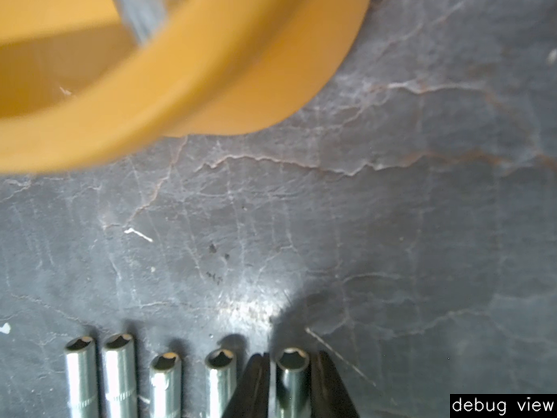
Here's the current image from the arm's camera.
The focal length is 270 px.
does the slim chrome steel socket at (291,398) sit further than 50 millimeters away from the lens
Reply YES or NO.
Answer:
YES
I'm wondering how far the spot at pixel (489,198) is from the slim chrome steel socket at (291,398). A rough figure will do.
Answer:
78 millimeters
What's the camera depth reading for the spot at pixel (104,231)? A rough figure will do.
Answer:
Roughly 122 millimeters.
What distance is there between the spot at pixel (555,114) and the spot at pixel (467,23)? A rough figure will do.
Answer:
About 31 millimeters, straight-line.
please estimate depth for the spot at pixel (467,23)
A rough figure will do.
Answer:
70 millimeters or so.
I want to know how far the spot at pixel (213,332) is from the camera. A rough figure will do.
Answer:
Somewhere near 109 millimeters.
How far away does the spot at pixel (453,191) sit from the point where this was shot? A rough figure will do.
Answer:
75 millimeters.
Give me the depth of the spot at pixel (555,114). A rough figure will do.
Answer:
Roughly 66 millimeters.
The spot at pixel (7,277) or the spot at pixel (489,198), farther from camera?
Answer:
The spot at pixel (7,277) is further.
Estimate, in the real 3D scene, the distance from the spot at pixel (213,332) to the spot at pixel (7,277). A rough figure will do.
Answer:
127 millimeters
